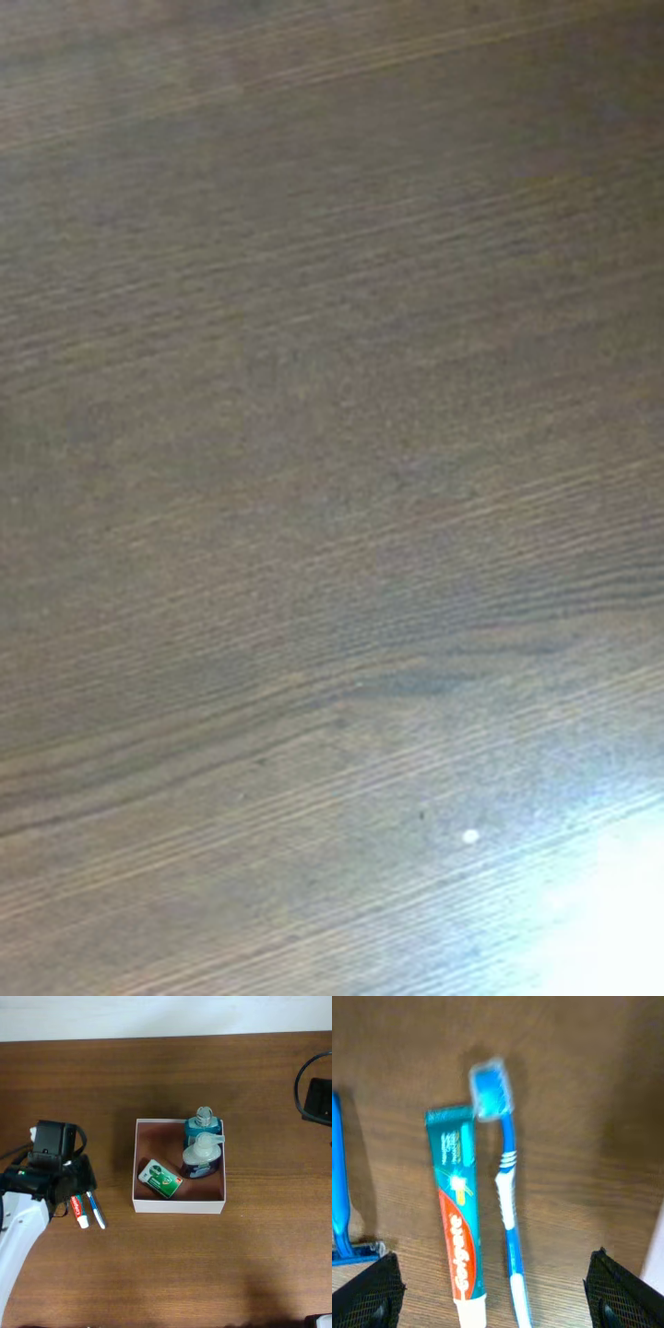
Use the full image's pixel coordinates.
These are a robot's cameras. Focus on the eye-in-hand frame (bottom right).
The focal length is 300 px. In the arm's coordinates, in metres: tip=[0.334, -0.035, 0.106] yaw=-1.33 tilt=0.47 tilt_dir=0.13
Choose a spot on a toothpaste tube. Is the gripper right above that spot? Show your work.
Toothpaste tube: at (457, 1230)
Going straight down, the gripper lands at: (485, 1212)
Offset right in the image ≈ -0.018 m
Offset up in the image ≈ -0.009 m
Image right, in the arm's axes = (cos(yaw), sin(yaw)) = (cos(-1.33), sin(-1.33)) = (0.238, -0.971)
Image up, in the arm's axes = (-sin(yaw), cos(yaw)) = (0.971, 0.238)
Move = offset right × image right + offset up × image up = -0.018 × (0.238, -0.971) + (-0.009) × (0.971, 0.238) = (-0.013, 0.015) m
Goal = tip + move = (0.334, -0.035) + (-0.013, 0.015) = (0.321, -0.020) m
Distance to move = √((-0.013)² + 0.015²) = 0.01985 m
Lined up (within 0.02 m)? 0.01985 < 0.02, so yes
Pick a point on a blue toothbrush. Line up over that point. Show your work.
Blue toothbrush: at (505, 1180)
Going straight down, the gripper lands at: (485, 1212)
Offset right in the image ≈ 0.013 m
Offset up in the image ≈ 0.023 m
Image right, in the arm's axes = (cos(yaw), sin(yaw)) = (cos(-1.33), sin(-1.33)) = (0.238, -0.971)
Image up, in the arm's axes = (-sin(yaw), cos(yaw)) = (0.971, 0.238)
Move = offset right × image right + offset up × image up = 0.013 × (0.238, -0.971) + 0.023 × (0.971, 0.238) = (0.025, -0.007) m
Goal = tip + move = (0.334, -0.035) + (0.025, -0.007) = (0.359, -0.042) m
Distance to move = √(0.025² + (-0.007)²) = 0.026 m
Already lined up (within 0.02 m)? 0.026 ≥ 0.02, so no
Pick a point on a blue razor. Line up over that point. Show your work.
Blue razor: at (335, 1184)
Going straight down, the gripper lands at: (485, 1212)
Offset right in the image ≈ -0.095 m
Offset up in the image ≈ 0.019 m
Image right, in the arm's axes = (cos(yaw), sin(yaw)) = (cos(-1.33), sin(-1.33)) = (0.238, -0.971)
Image up, in the arm's axes = (-sin(yaw), cos(yaw)) = (0.971, 0.238)
Move = offset right × image right + offset up × image up = -0.095 × (0.238, -0.971) + 0.019 × (0.971, 0.238) = (-0.004, 0.097) m
Goal = tip + move = (0.334, -0.035) + (-0.004, 0.097) = (0.330, 0.062) m
Distance to move = √((-0.004)² + 0.097²) = 0.097 m
Already lined up (within 0.02 m)? 0.097 ≥ 0.02, so no
